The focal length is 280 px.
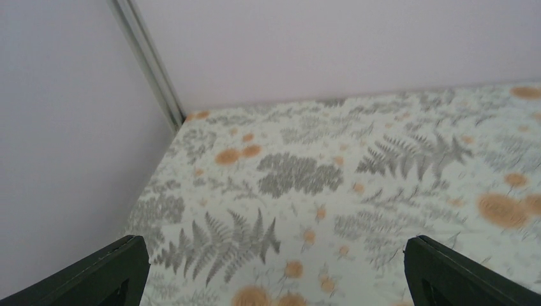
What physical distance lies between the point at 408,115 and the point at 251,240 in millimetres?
323

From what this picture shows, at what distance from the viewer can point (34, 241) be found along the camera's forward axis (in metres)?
0.306

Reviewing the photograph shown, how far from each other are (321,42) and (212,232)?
13.73 inches

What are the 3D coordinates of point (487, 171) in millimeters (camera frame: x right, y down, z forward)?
(272, 24, 343)

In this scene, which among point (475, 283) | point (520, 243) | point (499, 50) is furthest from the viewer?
point (499, 50)

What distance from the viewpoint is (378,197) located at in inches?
13.53

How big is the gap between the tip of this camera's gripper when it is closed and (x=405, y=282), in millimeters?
231

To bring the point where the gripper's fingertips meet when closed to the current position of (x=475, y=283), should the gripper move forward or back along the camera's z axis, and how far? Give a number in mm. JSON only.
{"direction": "back", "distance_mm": 34}

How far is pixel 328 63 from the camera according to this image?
49.0cm

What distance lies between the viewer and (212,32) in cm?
47.6

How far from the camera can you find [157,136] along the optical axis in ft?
1.745

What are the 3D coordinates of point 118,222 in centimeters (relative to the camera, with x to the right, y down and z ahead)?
(-23.7, 10.9, 42.5)

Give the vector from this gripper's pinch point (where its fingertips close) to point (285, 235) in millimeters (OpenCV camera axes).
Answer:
(14, 64, 232)

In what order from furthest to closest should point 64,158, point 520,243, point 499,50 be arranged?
point 499,50, point 64,158, point 520,243

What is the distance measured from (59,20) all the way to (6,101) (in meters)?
0.128

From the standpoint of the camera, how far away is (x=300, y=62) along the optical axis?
1.624 ft

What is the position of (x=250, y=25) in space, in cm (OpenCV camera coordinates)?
(-3.6, -21.3, 46.1)

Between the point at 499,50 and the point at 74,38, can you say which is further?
the point at 499,50

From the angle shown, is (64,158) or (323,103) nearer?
(64,158)

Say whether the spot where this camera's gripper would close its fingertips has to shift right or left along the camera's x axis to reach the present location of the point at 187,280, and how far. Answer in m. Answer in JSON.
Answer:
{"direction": "left", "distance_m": 0.095}

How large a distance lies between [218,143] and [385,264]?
0.322 meters

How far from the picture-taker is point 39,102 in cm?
31.7

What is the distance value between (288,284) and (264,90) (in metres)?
0.366

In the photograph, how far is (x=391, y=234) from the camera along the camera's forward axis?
303mm

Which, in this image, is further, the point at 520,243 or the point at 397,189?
the point at 397,189

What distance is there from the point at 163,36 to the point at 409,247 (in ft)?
1.730

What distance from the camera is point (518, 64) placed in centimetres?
44.8
